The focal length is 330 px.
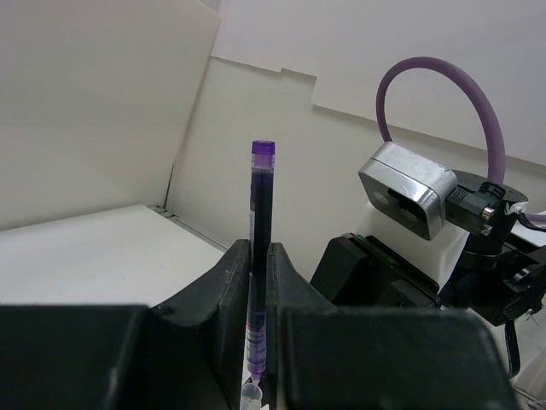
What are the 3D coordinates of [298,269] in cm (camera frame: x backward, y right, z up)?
(-88.4, 7.6, -15.6)

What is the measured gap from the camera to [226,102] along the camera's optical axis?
0.88m

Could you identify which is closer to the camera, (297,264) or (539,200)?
(539,200)

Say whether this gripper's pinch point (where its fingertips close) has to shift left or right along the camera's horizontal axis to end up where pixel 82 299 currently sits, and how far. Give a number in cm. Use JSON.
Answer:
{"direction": "left", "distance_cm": 29.3}

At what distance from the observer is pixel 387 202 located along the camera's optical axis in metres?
0.17

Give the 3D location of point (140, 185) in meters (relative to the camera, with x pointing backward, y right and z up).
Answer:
(-0.892, -0.346, 0.066)

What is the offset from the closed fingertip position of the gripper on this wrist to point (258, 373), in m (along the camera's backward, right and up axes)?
(-0.012, 0.000, -0.063)

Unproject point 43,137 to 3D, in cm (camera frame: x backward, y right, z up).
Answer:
(-60.2, -41.4, 13.4)

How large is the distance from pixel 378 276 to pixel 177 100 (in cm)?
80.4

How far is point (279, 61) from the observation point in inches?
31.22

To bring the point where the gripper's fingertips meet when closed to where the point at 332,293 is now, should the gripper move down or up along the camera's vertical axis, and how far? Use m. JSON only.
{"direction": "down", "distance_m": 0.029}

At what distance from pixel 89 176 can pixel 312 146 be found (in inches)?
20.28

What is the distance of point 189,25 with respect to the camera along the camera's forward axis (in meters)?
0.77

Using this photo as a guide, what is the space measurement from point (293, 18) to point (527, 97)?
50.5 cm

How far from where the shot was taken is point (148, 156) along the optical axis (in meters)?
0.87

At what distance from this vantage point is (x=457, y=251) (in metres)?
0.17

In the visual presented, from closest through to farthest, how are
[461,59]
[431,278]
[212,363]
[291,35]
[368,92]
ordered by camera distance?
1. [212,363]
2. [431,278]
3. [461,59]
4. [368,92]
5. [291,35]

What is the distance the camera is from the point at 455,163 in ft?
2.15

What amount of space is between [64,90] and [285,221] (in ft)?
1.82

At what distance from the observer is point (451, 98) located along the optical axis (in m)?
0.64

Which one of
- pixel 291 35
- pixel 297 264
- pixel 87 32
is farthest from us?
pixel 297 264

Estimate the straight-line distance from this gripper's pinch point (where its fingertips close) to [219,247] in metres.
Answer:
0.76

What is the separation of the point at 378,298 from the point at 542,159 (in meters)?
0.63

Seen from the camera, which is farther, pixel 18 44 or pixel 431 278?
pixel 18 44

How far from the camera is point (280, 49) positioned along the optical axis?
0.79 meters

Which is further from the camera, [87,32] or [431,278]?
[87,32]

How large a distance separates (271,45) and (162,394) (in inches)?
33.77
